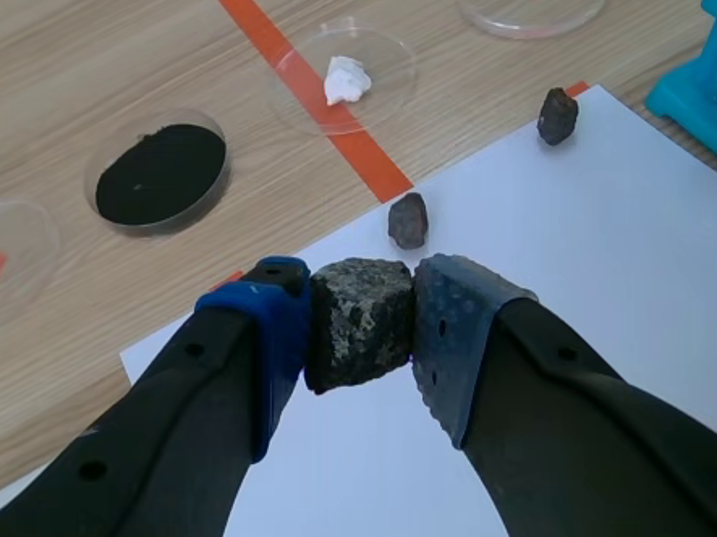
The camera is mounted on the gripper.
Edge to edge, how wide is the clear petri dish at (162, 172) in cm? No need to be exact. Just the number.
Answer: 9
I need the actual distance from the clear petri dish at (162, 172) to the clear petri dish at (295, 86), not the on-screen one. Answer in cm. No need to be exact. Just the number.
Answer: 10
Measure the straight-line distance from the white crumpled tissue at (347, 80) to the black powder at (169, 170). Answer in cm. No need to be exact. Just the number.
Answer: 12
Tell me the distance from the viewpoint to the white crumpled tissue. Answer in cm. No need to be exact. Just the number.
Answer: 37
